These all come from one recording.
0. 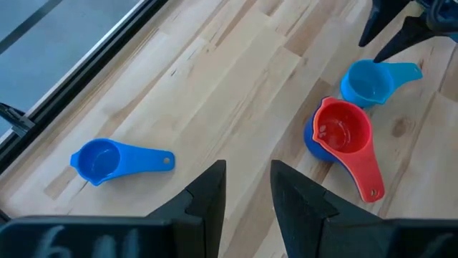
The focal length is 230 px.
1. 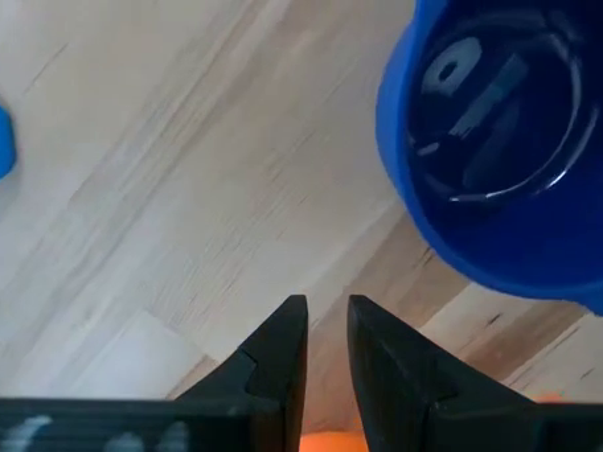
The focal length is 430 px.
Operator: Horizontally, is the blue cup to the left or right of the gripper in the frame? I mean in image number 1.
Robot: right
